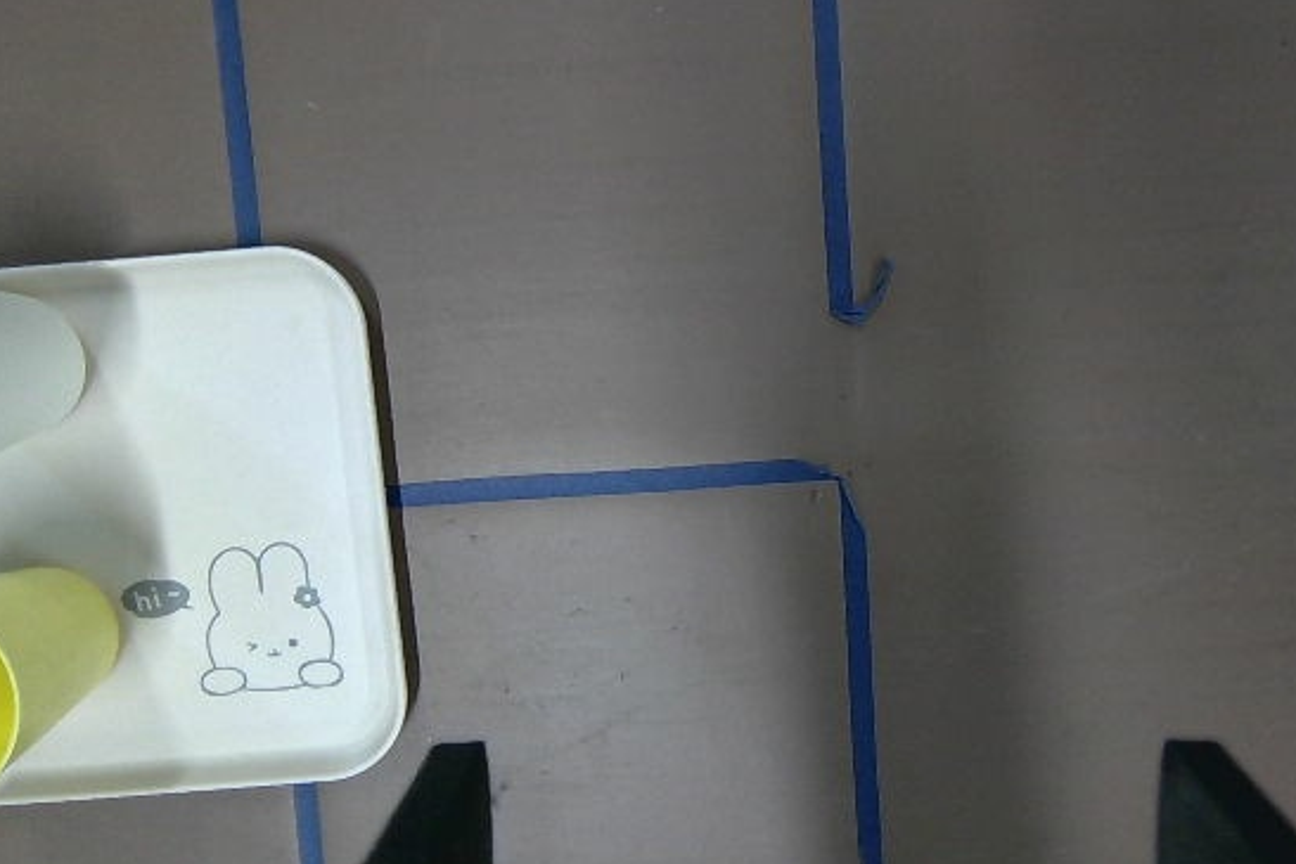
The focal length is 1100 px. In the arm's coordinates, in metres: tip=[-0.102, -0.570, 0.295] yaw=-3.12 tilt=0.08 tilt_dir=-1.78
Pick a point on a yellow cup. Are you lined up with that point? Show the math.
Yellow cup: at (50, 626)
Going straight down, the gripper lands at: (773, 480)
Gap right in the picture: about -0.274 m
Gap up in the picture: about -0.042 m
Picture right, in the arm's axes = (cos(yaw), sin(yaw)) = (cos(-3.12), sin(-3.12)) = (-1.000, -0.022)
Picture up, in the arm's axes = (-sin(yaw), cos(yaw)) = (0.022, -1.000)
Move = gap right * picture right + gap up * picture up = -0.274 * (-1.000, -0.022) + (-0.042) * (0.022, -1.000) = (0.273, 0.048) m
Target = tip + move = (-0.102, -0.570) + (0.273, 0.048) = (0.171, -0.522) m
Distance to move = sqrt(0.273^2 + 0.048^2) = 0.277 m
Lined up (within 0.02 m)? 0.277 >= 0.02, so no
